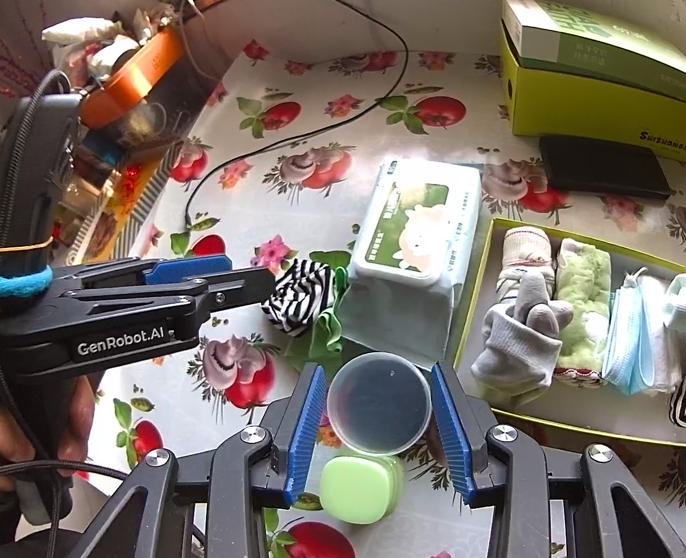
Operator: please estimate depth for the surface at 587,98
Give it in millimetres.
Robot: 237 mm.
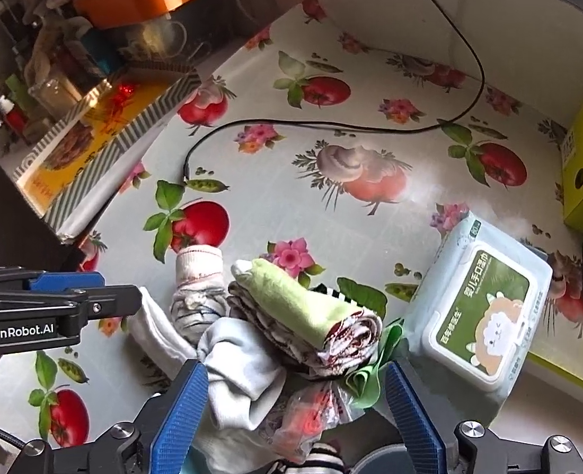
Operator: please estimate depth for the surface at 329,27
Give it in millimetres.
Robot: 454 mm.
